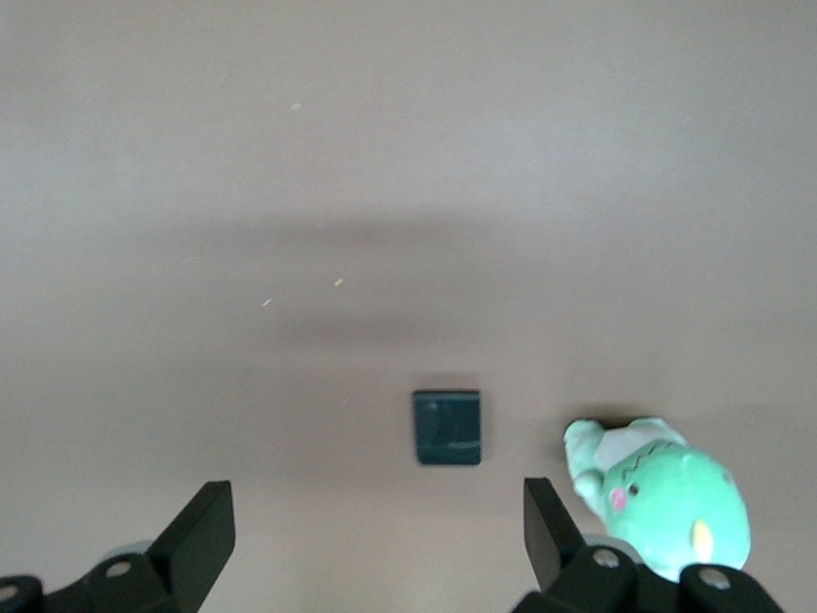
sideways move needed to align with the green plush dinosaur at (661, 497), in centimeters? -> That's 19.8 centimeters right.
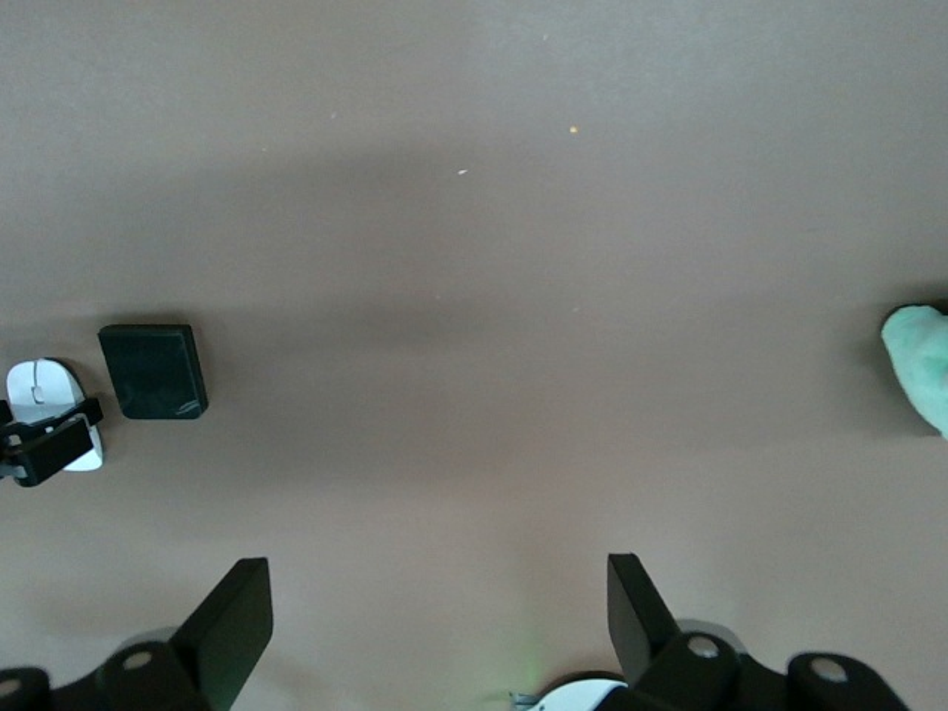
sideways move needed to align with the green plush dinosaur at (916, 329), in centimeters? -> That's 33.7 centimeters right.
